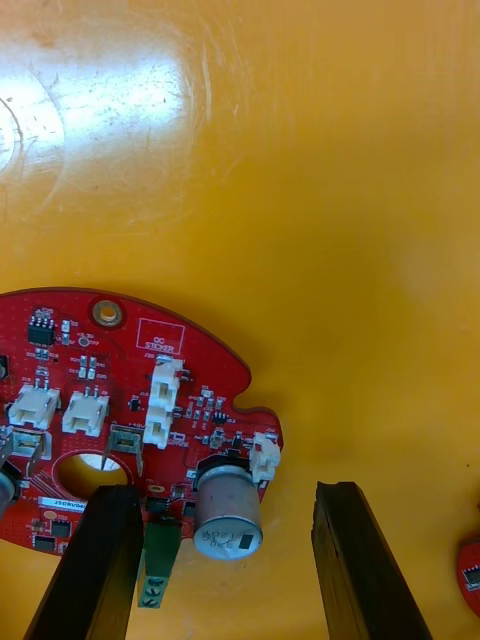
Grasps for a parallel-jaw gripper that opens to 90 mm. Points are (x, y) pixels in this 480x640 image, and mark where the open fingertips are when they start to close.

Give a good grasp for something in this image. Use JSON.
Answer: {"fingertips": [[104, 546], [211, 562]]}

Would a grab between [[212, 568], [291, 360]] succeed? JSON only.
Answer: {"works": true}

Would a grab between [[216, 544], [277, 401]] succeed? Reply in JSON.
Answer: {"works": true}

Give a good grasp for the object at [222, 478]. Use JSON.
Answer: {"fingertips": [[116, 472], [343, 493]]}

